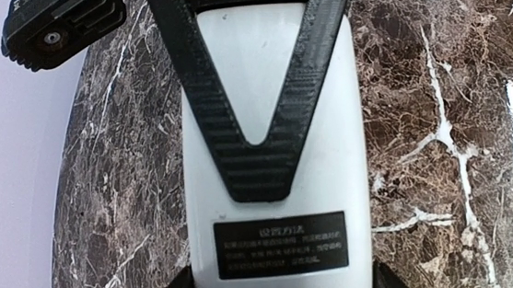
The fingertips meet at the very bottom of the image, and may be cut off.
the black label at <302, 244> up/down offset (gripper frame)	22 mm up
